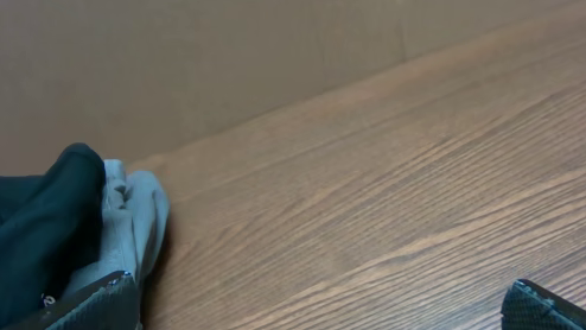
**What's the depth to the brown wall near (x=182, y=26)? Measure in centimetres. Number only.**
54.2

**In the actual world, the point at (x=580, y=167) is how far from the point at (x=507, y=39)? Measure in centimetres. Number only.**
37.2

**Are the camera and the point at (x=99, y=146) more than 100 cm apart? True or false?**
false

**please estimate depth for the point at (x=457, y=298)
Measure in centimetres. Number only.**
26.8

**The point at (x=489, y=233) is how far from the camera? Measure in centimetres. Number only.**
30.6

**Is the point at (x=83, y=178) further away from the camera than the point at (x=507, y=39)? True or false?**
false

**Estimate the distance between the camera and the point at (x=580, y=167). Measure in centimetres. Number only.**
33.4

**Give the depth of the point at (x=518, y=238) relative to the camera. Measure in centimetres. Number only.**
29.3

